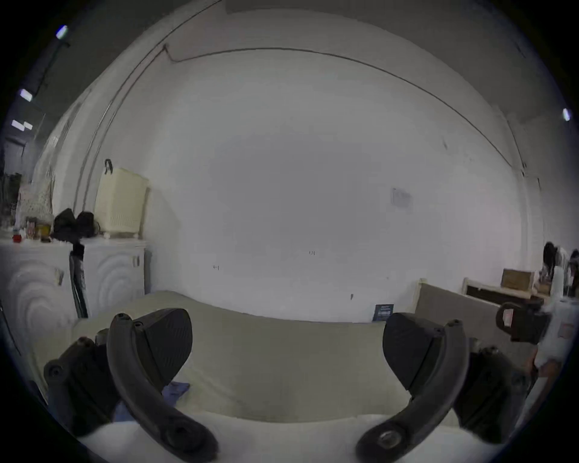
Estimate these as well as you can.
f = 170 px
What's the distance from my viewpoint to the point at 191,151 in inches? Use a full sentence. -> The estimated depth of the point at 191,151 from the camera is 38.6 in.
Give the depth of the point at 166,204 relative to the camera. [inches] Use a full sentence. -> The range from the camera to the point at 166,204 is 38.2 in.
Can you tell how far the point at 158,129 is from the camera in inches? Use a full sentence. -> The camera is separated from the point at 158,129 by 37.0 in.
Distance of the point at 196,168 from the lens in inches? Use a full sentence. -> Measured from the camera, the point at 196,168 is 38.6 in away.
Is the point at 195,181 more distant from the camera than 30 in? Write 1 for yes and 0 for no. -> 1
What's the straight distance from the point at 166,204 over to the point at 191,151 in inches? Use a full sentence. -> distance from the point at 166,204 to the point at 191,151 is roughly 15.9 in
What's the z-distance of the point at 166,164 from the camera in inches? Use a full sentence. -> The camera depth at the point at 166,164 is 38.0 in.
